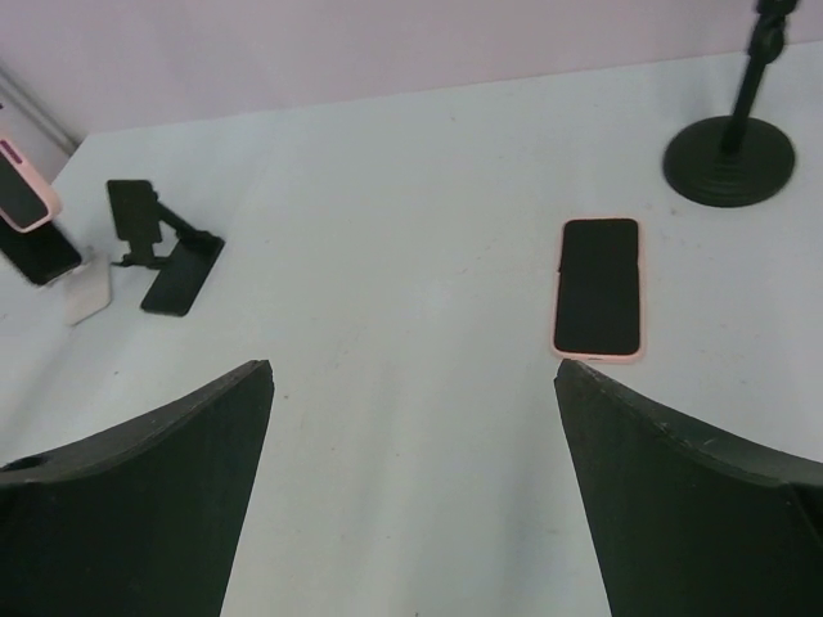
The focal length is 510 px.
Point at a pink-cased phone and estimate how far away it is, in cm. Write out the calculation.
Position in the image: (635, 356)
Opposite edges: (553, 289), (644, 289)
Size in the image = 644 − 553 = 91 px
Actual size ≈ 7.6 cm
Distance from the camera = focal length × actual size / size in the image = 510 × 7.6 / 91 = 42.6 cm
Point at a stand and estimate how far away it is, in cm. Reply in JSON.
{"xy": [727, 161], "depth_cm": 46.8}
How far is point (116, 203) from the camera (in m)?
0.53
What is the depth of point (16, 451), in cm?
54.1
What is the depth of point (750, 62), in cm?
39.3
